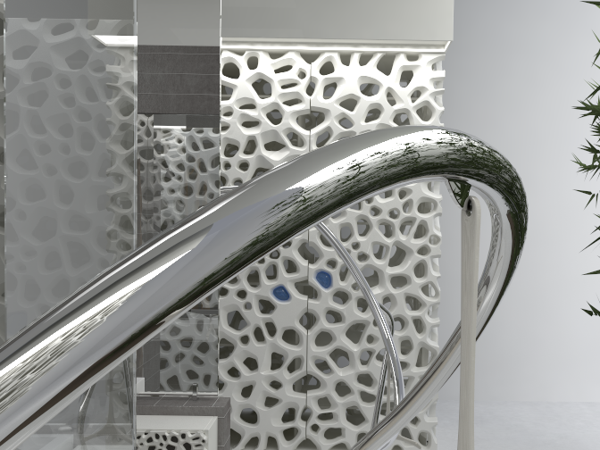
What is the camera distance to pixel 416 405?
216 cm

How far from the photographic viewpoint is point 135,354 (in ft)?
6.86

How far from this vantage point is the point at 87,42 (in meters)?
1.70

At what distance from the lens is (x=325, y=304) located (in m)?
5.94

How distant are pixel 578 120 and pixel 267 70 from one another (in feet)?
12.3

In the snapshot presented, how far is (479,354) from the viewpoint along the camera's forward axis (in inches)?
320

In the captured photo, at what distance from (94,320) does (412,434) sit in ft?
18.6

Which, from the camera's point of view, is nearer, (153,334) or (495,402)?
(153,334)

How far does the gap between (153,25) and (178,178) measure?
2.32 feet

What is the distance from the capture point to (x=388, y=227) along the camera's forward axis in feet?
23.1

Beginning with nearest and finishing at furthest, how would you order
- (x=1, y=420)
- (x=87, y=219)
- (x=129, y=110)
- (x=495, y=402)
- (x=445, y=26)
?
1. (x=1, y=420)
2. (x=87, y=219)
3. (x=129, y=110)
4. (x=445, y=26)
5. (x=495, y=402)

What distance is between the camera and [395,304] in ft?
19.5

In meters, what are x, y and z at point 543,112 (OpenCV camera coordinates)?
(2.51, -1.16, 8.07)

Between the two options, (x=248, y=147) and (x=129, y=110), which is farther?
(x=248, y=147)

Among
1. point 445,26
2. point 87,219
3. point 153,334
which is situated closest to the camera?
point 153,334

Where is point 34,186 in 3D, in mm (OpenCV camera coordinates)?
(-463, -67, 1424)

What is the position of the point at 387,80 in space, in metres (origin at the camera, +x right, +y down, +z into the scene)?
(0.66, -1.07, 5.93)

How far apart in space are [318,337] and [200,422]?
3167 mm

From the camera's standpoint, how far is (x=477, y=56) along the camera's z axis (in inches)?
319

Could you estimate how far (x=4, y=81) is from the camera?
4.29ft

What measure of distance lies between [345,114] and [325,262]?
112 centimetres

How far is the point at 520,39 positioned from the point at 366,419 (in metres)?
4.37

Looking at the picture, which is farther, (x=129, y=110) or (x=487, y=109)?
(x=487, y=109)
